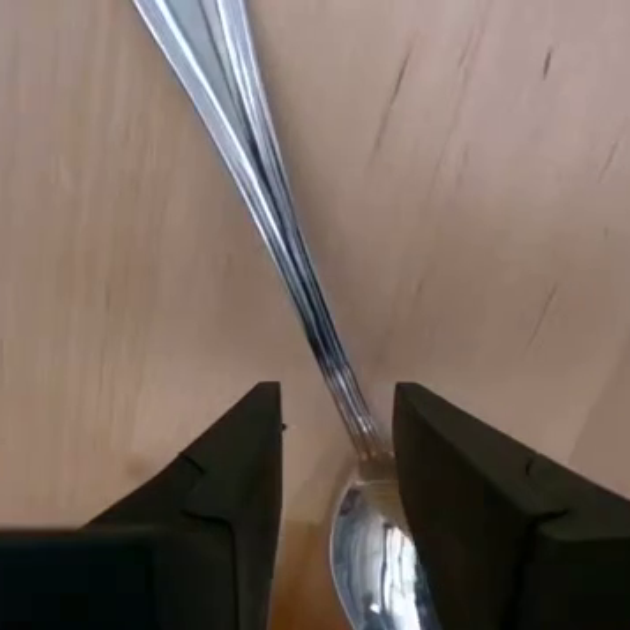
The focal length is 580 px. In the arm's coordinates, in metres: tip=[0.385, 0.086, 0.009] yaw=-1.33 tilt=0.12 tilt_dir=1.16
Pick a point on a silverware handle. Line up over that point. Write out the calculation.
Silverware handle: at (202, 27)
Spot straight below the gripper: (339, 389)
Offset right in the picture ≈ -0.026 m
Offset up in the picture ≈ 0.069 m
Picture right, in the arm's axes = (cos(yaw), sin(yaw)) = (cos(-1.33), sin(-1.33)) = (0.238, -0.971)
Picture up, in the arm's axes = (-sin(yaw), cos(yaw)) = (0.971, 0.238)
Move = offset right · picture right + offset up · picture up = -0.026 · (0.238, -0.971) + 0.069 · (0.971, 0.238) = (0.061, 0.042) m
New position = tip + move = (0.385, 0.086) + (0.061, 0.042) = (0.446, 0.128) m
Length of the move = √(0.061² + 0.042²) = 0.074 m
Lined up before moving (within 0.02 m)? 0.074 ≥ 0.02, so no
